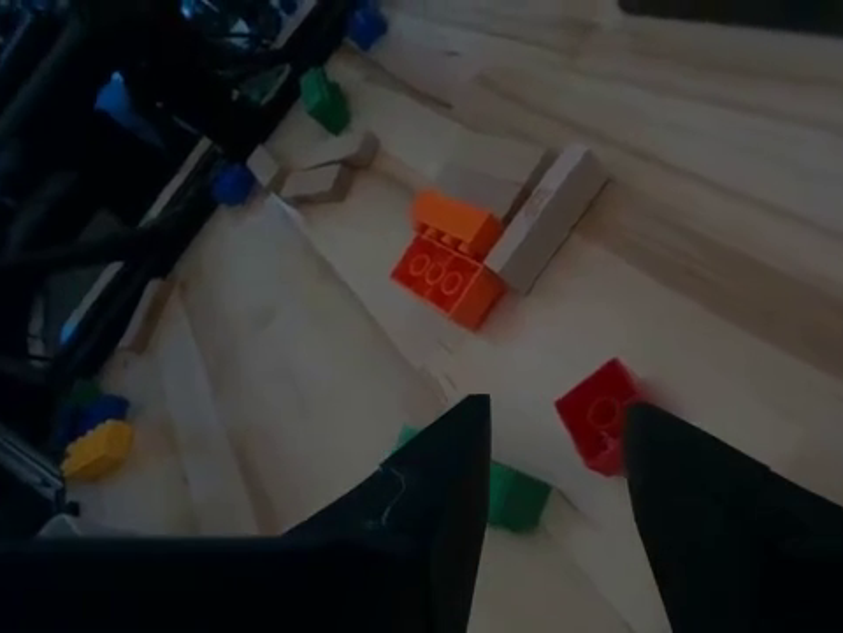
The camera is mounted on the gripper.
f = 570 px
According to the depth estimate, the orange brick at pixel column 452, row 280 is 30 cm from the camera.
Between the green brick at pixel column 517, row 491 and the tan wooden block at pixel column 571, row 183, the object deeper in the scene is the tan wooden block.
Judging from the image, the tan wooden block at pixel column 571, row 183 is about 8 cm long.
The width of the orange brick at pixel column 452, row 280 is 3 cm.
